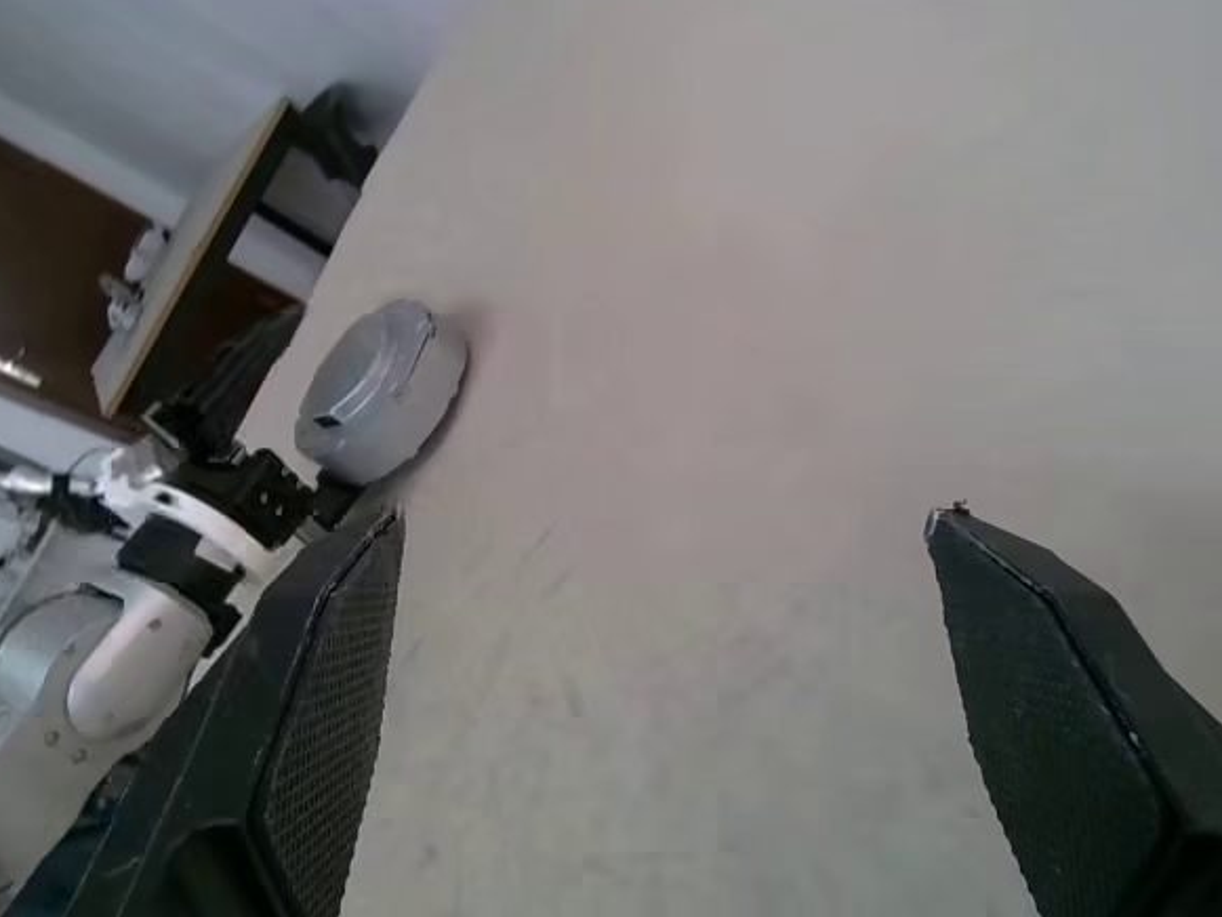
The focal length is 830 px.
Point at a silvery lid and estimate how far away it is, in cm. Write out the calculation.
Position in the image: (388, 388)
Endpoints: (324, 471), (437, 314)
Apparent size = sqrt((437 - 324)^2 + (471 - 314)^2) = 193 px
True size ≈ 8.4 cm
Distance = focal length * true size / apparent size = 830 * 8.4 / 193 = 36.1 cm
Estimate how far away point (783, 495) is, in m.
0.196
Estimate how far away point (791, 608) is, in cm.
18.0
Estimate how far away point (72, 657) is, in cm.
29.8
